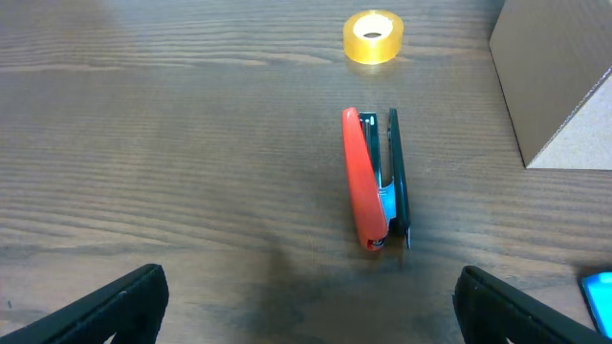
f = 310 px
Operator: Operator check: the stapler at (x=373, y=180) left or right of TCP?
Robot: right
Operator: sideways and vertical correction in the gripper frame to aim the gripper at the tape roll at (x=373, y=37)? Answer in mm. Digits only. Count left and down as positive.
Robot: [-58, -59]
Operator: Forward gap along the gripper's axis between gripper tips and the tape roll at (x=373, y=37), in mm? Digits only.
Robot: 232
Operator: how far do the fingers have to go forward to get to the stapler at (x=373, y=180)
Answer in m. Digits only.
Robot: 0.096
